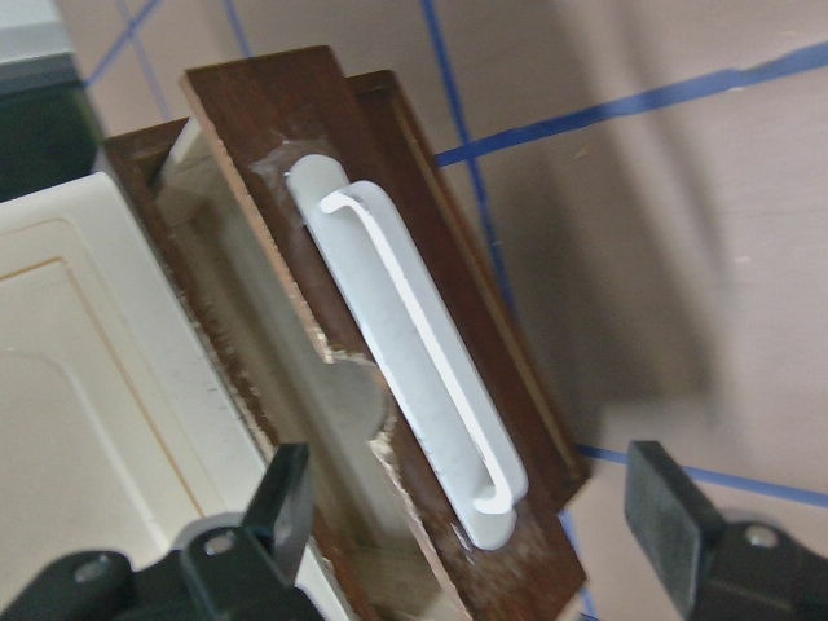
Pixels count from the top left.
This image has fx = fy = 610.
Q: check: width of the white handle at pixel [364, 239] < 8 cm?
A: yes
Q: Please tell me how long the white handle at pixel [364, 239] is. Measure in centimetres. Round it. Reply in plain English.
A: Physically, the white handle at pixel [364, 239] is about 21 cm in length.
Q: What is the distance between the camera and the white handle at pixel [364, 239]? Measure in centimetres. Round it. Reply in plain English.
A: Seen from the camera, the white handle at pixel [364, 239] lies at a depth of 27 cm.
